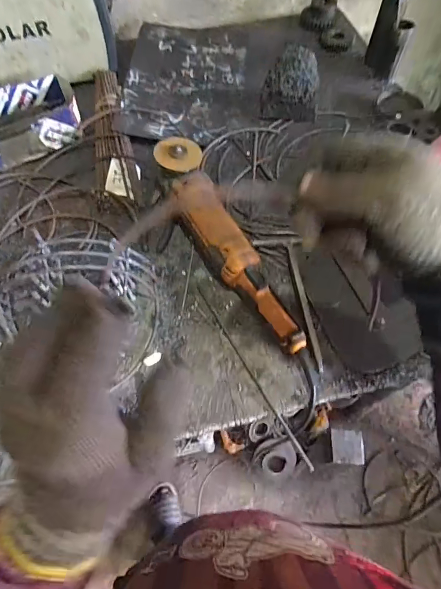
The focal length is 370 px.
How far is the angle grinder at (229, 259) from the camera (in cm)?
54.3
